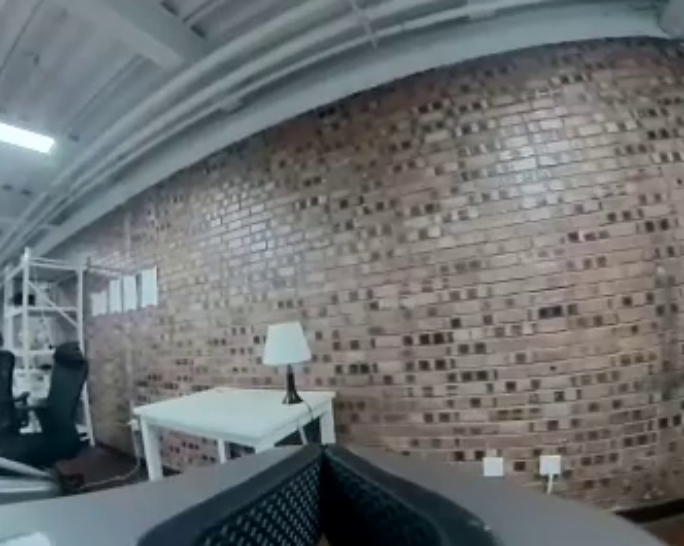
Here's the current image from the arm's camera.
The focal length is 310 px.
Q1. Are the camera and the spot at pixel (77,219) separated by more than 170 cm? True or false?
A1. True.

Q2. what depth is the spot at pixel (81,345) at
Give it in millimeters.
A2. Roughly 2487 mm.

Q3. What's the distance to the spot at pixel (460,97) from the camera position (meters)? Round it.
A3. Roughly 1.43 m.

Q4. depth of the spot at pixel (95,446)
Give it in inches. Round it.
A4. Roughly 90 in.

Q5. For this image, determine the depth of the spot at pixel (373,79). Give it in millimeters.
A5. Roughly 1603 mm.

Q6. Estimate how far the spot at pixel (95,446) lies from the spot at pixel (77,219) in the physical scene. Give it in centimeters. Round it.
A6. Roughly 250 cm.

